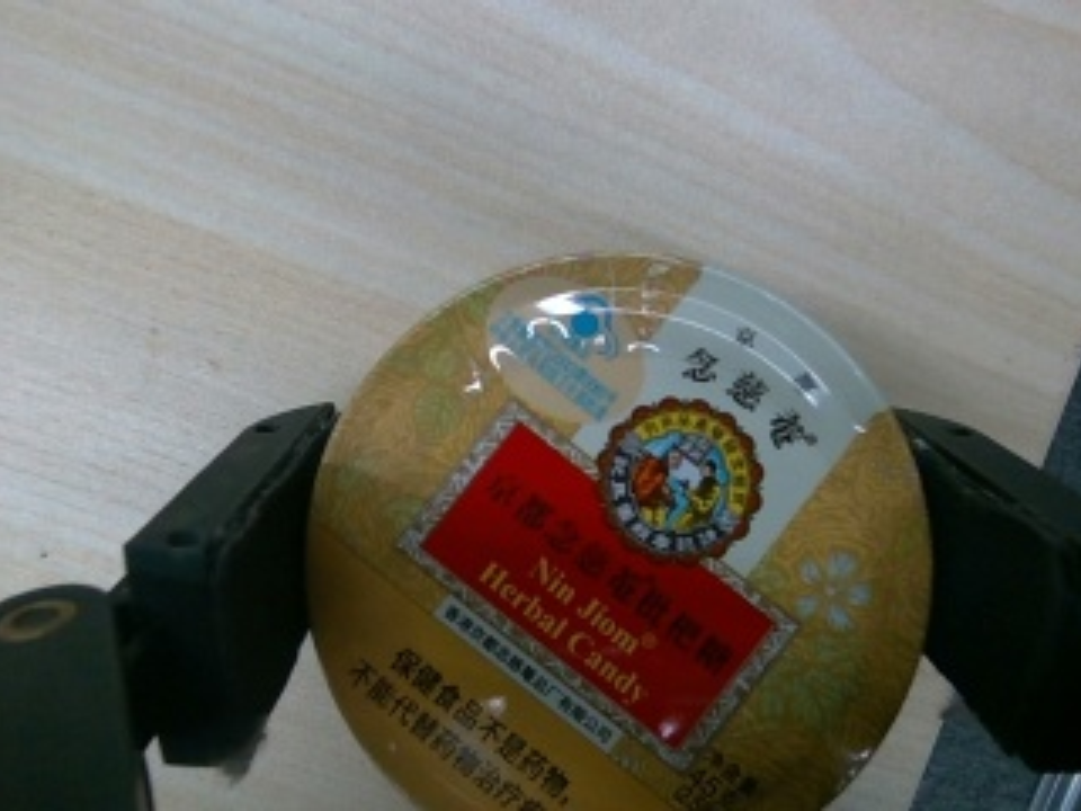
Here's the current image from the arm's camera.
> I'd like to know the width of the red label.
That'd be about 0.013 metres.
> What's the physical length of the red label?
I make the red label about 0.032 metres.
